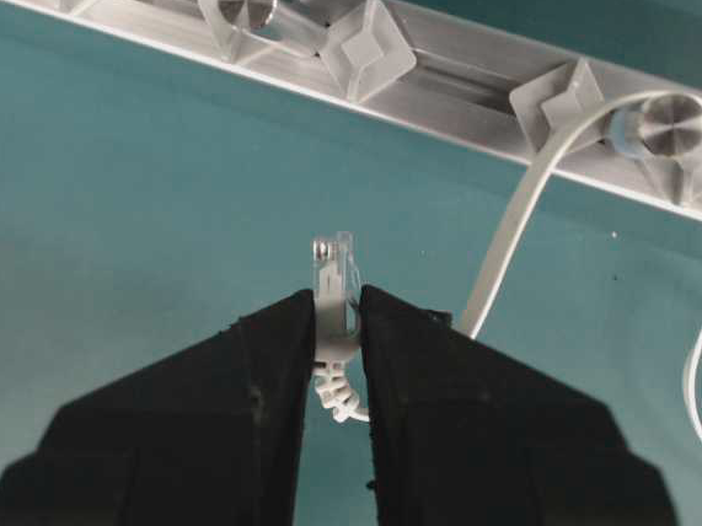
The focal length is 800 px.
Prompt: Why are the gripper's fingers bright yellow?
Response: They're black, not yellow.

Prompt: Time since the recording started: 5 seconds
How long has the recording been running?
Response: The recording has been running for 5 seconds.

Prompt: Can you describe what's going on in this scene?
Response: A dark two-fingered gripper is holding a small connector with a clear tip above a teal surface. A silvery rail with diamond-shaped brackets and round metal parts runs across the top, and a pale cable curves down from its right side.

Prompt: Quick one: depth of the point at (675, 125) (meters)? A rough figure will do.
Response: 0.14 m

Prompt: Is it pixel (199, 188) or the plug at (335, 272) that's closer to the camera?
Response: the plug at (335, 272)

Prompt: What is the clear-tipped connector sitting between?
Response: The two gripper fingers.

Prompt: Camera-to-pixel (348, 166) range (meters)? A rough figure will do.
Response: 0.24 m

